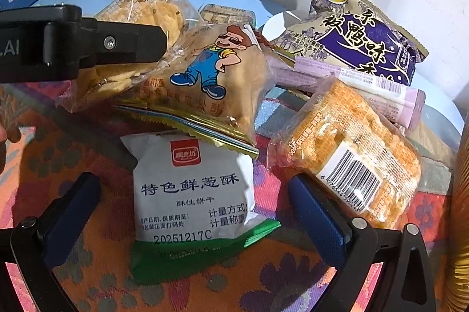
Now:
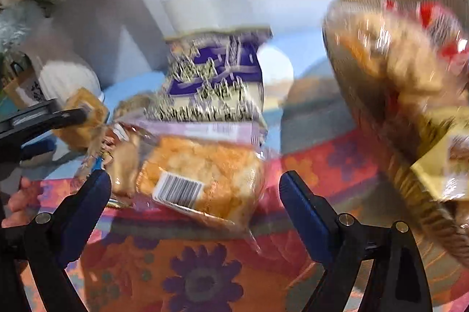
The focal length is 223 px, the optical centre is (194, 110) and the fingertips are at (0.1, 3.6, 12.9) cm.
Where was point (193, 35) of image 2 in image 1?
[365, 3]
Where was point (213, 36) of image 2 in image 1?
[388, 23]
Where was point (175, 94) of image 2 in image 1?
[330, 50]
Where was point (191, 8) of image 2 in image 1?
out of view
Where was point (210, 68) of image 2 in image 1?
[379, 53]
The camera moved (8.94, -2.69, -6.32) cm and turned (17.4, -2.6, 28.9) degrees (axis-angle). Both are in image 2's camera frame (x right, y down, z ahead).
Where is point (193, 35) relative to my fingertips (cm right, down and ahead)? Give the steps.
Match in image 1: (365, 3)
Lens distortion: too large to triangulate
Depth ≈ 21.3 cm
Right of the camera ≈ -0.1 cm
Down from the camera ≈ -7.4 cm
Offset = (right, down, depth) − fingertips = (-0.1, -7.4, 21.3) − (0.1, 3.6, 12.9) = (-0.2, -11.0, 8.4) cm
Is that point where the fingertips would close? no
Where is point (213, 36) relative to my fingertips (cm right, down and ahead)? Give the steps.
Match in image 1: (388, 23)
Lens distortion: too large to triangulate
Depth ≈ 19.3 cm
Right of the camera ≈ 1.7 cm
Down from the camera ≈ -6.6 cm
Offset = (right, down, depth) − fingertips = (1.7, -6.6, 19.3) − (0.1, 3.6, 12.9) = (1.6, -10.2, 6.4) cm
Is that point where the fingertips would close? no
